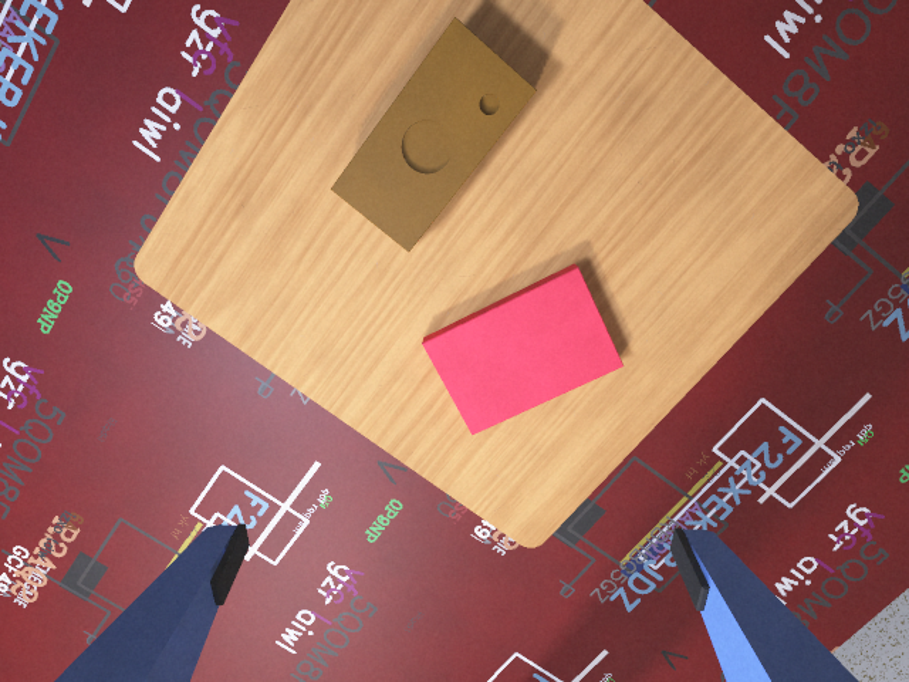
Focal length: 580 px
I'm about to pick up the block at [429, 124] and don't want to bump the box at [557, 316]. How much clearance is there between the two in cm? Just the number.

7

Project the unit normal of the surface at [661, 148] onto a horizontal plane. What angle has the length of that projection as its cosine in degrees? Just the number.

90

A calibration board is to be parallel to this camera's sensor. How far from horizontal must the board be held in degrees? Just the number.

16

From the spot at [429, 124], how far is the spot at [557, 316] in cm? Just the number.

16

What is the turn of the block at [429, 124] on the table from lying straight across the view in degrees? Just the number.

51

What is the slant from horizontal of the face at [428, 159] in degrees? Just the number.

0

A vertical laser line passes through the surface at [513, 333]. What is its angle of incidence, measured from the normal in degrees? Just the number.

0

